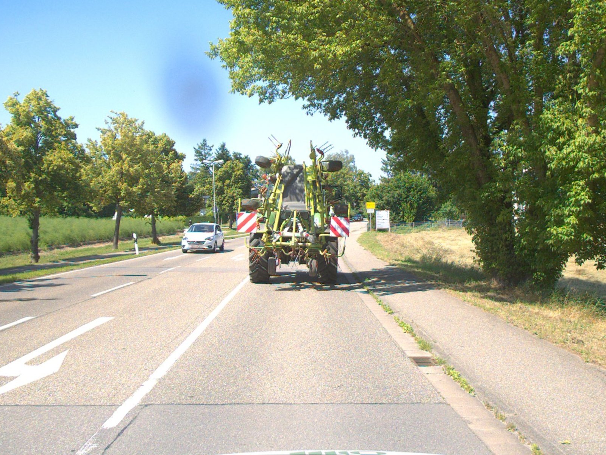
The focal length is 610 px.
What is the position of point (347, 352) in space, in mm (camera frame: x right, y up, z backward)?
(538, -1437, -7359)

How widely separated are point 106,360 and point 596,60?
7724 mm

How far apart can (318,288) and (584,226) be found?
20.6 feet

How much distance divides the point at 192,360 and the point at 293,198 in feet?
21.9

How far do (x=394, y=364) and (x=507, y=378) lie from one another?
4.13ft

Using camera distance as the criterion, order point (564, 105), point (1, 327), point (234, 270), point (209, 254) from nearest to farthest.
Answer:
1. point (1, 327)
2. point (564, 105)
3. point (234, 270)
4. point (209, 254)

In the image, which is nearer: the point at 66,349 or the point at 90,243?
the point at 66,349

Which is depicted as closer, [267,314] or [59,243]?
[267,314]

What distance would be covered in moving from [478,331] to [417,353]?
1.39 m

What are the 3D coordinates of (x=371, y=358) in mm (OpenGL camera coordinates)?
(798, -1452, -7110)

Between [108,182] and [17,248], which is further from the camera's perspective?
[17,248]

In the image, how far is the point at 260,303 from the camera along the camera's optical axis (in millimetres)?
11796

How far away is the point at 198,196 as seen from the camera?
1994 inches

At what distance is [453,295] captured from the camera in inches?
482

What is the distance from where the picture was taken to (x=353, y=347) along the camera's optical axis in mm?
7741

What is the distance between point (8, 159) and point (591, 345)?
23.7 meters

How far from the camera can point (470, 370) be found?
6.50 m

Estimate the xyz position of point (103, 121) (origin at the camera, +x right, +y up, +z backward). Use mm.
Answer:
(-13251, 6739, -40682)

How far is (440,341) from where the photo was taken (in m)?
7.89

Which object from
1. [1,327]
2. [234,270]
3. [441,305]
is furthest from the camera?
[234,270]

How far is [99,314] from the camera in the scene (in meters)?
10.4

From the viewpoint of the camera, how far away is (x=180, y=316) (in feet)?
33.3

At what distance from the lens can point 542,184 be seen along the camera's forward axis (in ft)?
35.9
